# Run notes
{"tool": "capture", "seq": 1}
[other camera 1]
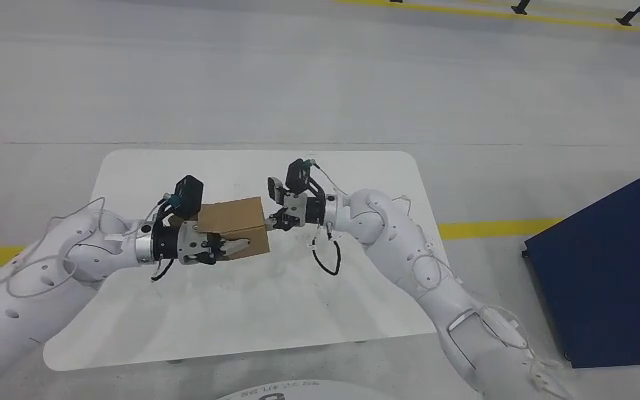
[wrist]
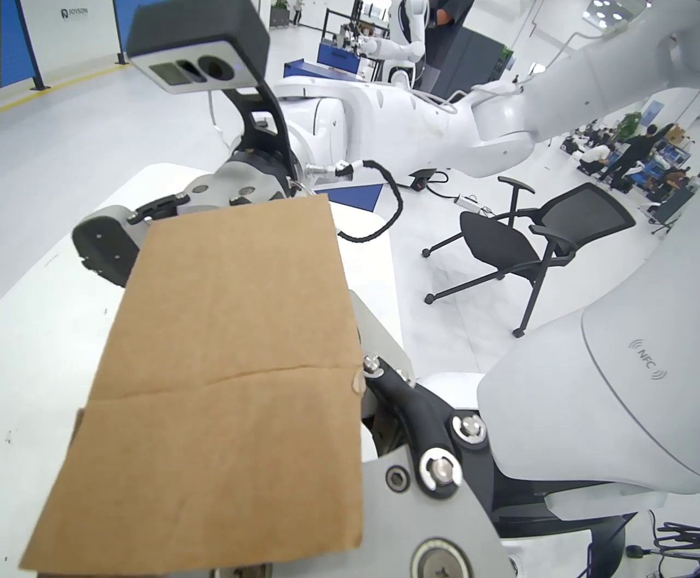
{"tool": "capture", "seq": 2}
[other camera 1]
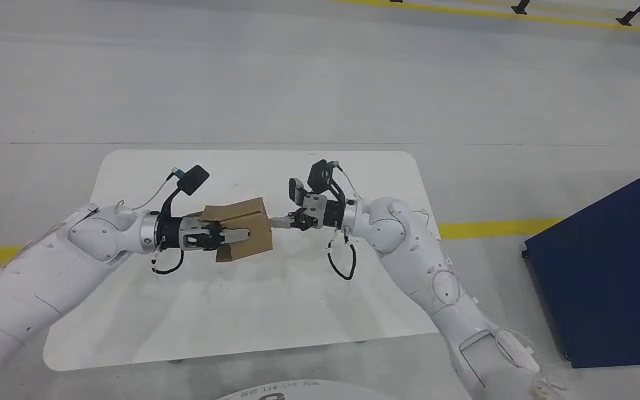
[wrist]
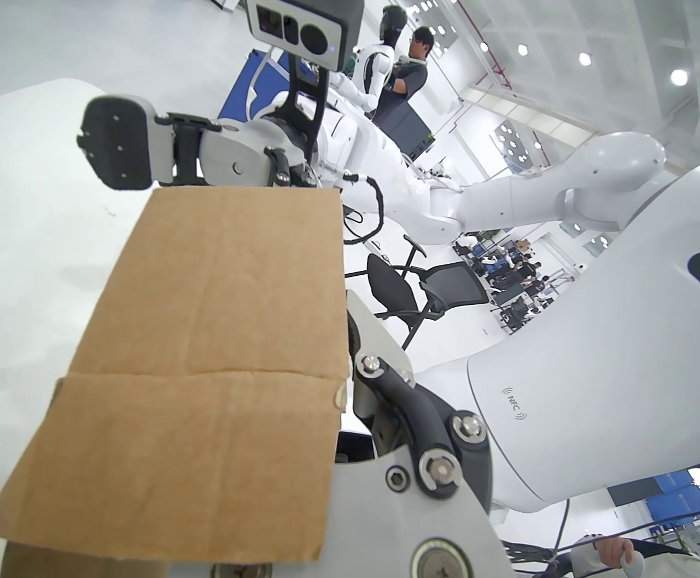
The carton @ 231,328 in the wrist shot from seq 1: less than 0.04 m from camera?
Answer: no
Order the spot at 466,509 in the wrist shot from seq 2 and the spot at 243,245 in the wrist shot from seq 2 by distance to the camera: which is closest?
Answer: That's the spot at 466,509 in the wrist shot from seq 2.
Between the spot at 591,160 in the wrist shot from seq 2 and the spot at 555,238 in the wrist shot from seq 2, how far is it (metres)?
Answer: roughly 6.64 m
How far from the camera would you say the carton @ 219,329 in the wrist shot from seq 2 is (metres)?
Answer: 0.07 m.
